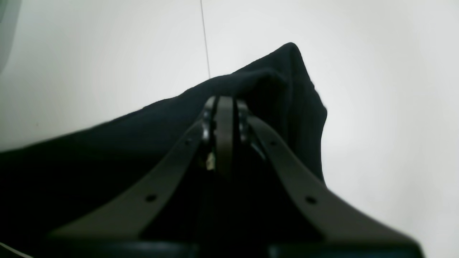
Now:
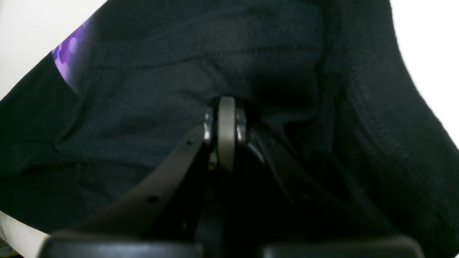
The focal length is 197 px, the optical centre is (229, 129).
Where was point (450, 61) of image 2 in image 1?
[332, 130]
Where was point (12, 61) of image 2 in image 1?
[65, 90]
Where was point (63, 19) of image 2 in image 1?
[123, 72]
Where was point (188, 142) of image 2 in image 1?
on the gripper
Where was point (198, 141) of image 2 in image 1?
on the gripper
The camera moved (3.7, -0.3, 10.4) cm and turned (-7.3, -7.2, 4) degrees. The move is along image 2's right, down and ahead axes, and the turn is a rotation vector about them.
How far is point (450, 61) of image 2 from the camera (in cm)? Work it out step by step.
Same point in image 1: (332, 130)
Lens distortion: too large to triangulate
Depth by eye: about 7.9 cm
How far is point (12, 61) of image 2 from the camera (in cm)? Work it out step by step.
Same point in image 1: (65, 90)
Lens distortion: too large to triangulate
Depth by eye: about 24.3 cm
